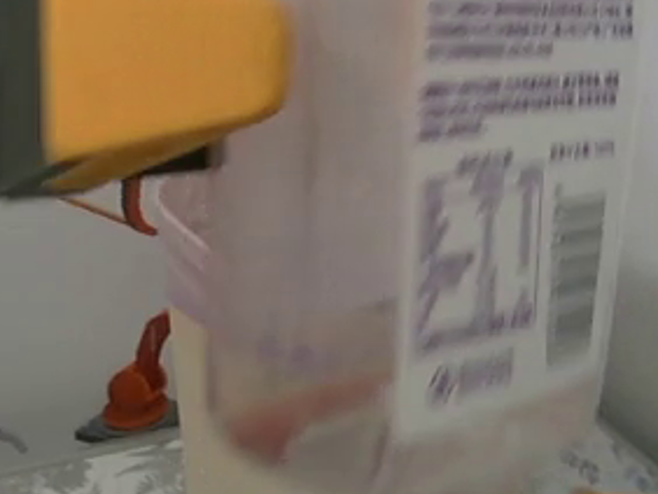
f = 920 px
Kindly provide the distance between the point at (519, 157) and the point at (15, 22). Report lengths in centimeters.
8.0
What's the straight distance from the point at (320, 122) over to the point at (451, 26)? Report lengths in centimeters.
2.1
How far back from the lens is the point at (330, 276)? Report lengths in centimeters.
13.2
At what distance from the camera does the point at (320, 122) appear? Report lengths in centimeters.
12.8
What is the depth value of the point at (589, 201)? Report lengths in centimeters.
15.5
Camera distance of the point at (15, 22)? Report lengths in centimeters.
13.9
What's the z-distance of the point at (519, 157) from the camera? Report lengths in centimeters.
14.0
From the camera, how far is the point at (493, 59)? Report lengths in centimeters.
13.0
